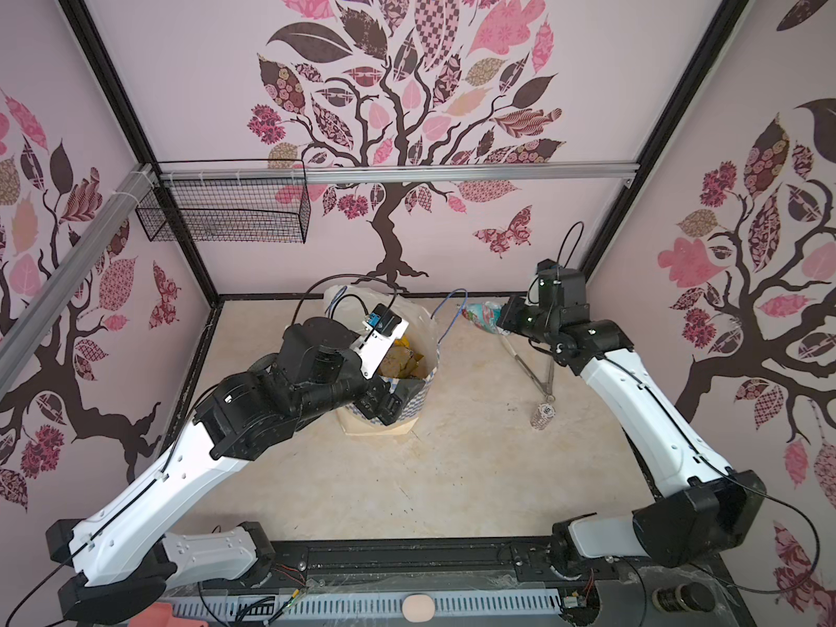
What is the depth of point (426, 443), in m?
0.93
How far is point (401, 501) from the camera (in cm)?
84.7
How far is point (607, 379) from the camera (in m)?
0.50
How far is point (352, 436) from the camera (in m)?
0.95
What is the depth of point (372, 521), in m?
0.82
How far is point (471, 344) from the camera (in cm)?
110.5
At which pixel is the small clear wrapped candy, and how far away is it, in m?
(545, 411), 0.902 m
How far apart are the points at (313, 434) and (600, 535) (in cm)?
62.4
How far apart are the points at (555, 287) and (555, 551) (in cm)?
47.9
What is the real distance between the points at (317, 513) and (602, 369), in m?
0.65
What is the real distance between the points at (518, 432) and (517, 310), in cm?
39.3
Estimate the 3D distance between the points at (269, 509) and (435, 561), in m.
0.37
